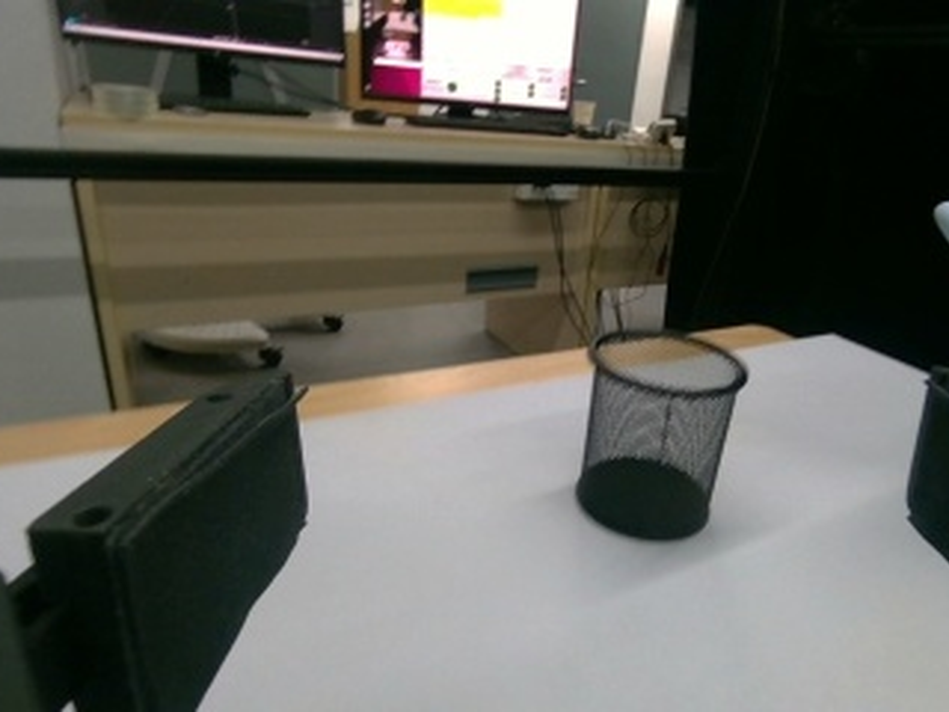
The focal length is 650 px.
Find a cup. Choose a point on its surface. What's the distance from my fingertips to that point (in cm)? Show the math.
Where the fingertips would meet: at (592, 398), depth ≈ 11.4 cm
Cup: at (636, 431), depth ≈ 34.6 cm
Ahead = object depth − fingertip depth = 34.6 − 11.4 = 23.2 cm
Right of the fingertips ≈ 4.3 cm
Down from the fingertips ≈ 3.3 cm
Straight-line distance = √(ahead² + right² + down²) = √(23.2² + 4.3² + 3.3²) = 23.8 cm
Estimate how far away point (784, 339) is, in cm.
75.8
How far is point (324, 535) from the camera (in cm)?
34.6
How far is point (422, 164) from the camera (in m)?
1.16
